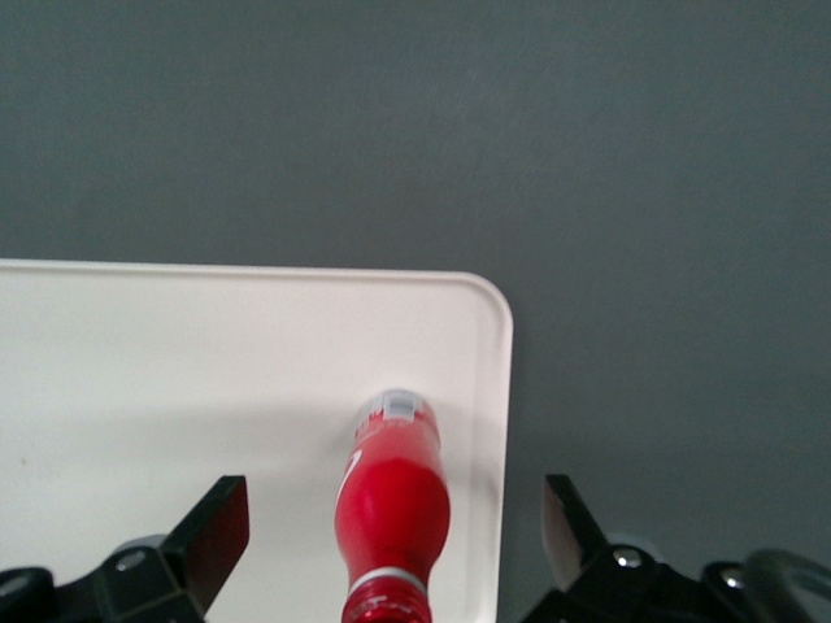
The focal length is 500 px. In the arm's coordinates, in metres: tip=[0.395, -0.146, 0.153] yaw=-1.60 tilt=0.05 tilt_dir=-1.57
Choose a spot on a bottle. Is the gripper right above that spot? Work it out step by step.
Bottle: at (394, 502)
Going straight down, the gripper lands at: (394, 369)
Gap right in the image ≈ 0.000 m
Gap up in the image ≈ -0.017 m
Image right, in the arm's axes = (cos(yaw), sin(yaw)) = (cos(-1.60), sin(-1.60)) = (-0.029, -1.000)
Image up, in the arm's axes = (-sin(yaw), cos(yaw)) = (1.000, -0.029)
Move = gap right · image right + gap up · image up = 0.000 · (-0.029, -1.000) + (-0.017) · (1.000, -0.029) = (-0.017, 0.000) m
Target = tip + move = (0.395, -0.146) + (-0.017, 0.000) = (0.378, -0.146) m
Distance to move = √((-0.017)² + 0.000²) = 0.017 m
Lined up (within 0.02 m)? 0.017 < 0.02, so yes
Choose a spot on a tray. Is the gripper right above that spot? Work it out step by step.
Tray: at (153, 382)
Going straight down, the gripper lands at: (394, 369)
Gap right in the image ≈ -0.144 m
Gap up in the image ≈ -0.003 m
Image right, in the arm's axes = (cos(yaw), sin(yaw)) = (cos(-1.60), sin(-1.60)) = (-0.029, -1.000)
Image up, in the arm's axes = (-sin(yaw), cos(yaw)) = (1.000, -0.029)
Move = gap right · image right + gap up · image up = -0.144 · (-0.029, -1.000) + (-0.003) · (1.000, -0.029) = (0.001, 0.144) m
Target = tip + move = (0.395, -0.146) + (0.001, 0.144) = (0.396, -0.002) m
Distance to move = √(0.001² + 0.144²) = 0.144 m
Lined up (within 0.02 m)? 0.144 ≥ 0.02, so no
